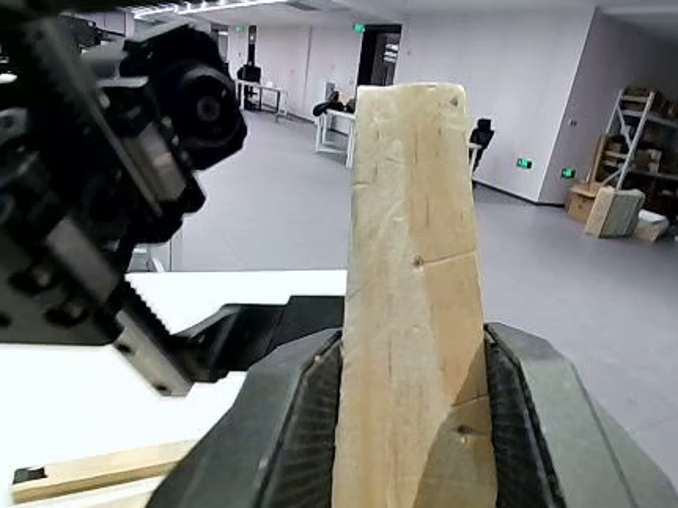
The extra depth of the point at [27, 456] over the short wooden crossbar at pixel [414, 307] is 299mm.
From the lens, the point at [14, 438] is about 417mm away.
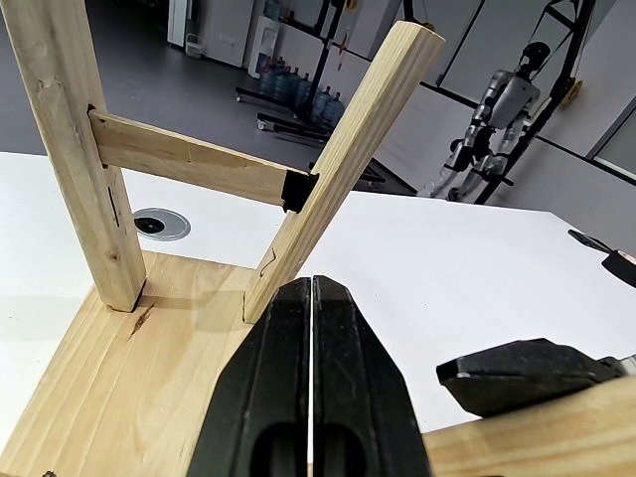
The extra depth of the point at [137, 316] over the crossbar at pixel [190, 157] is 51mm.
From the lens, the point at [216, 246] is about 329mm away.
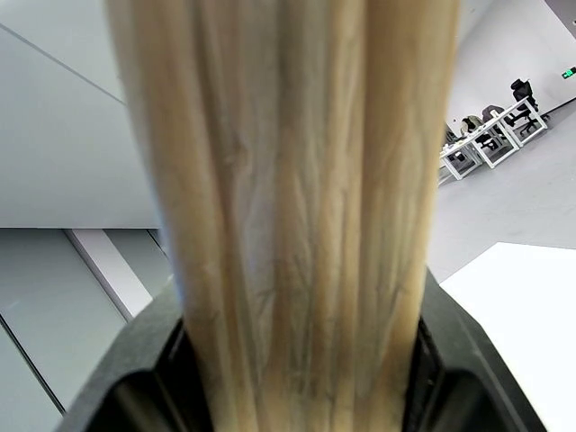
From the lens, the point at [360, 372] is about 62mm away.
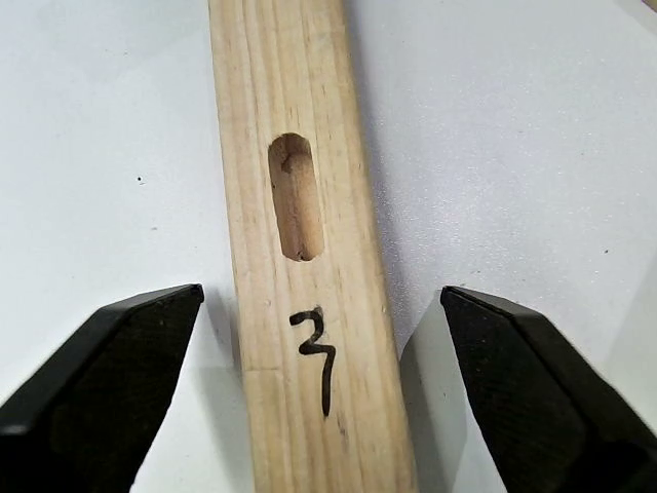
From the lens, the loose leg at pixel [299, 92] is about 88mm away.
